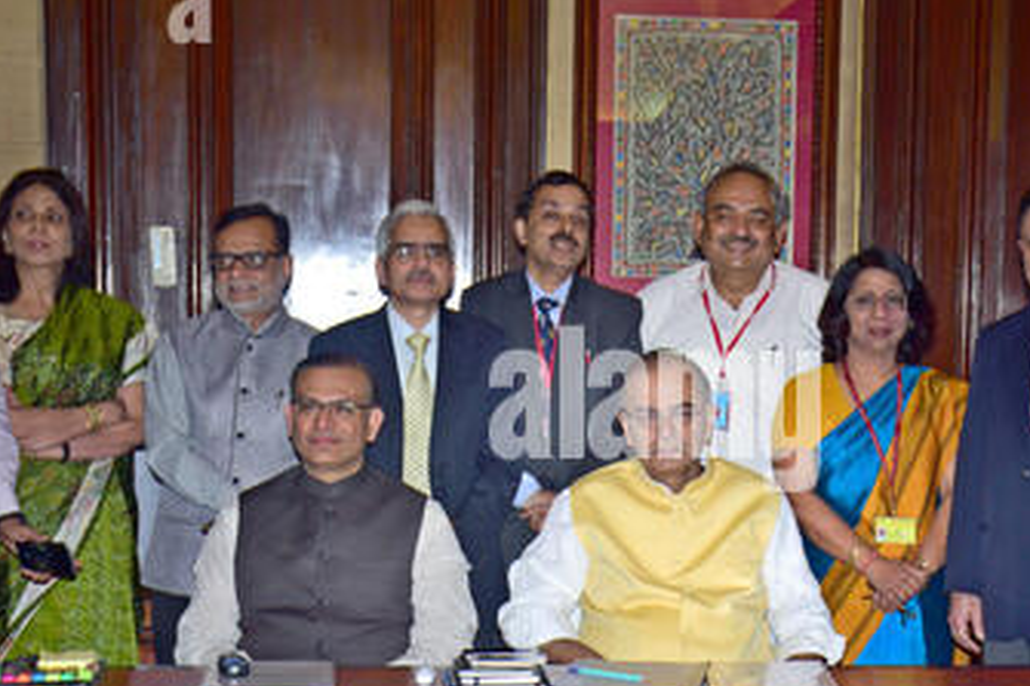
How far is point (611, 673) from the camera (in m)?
2.339
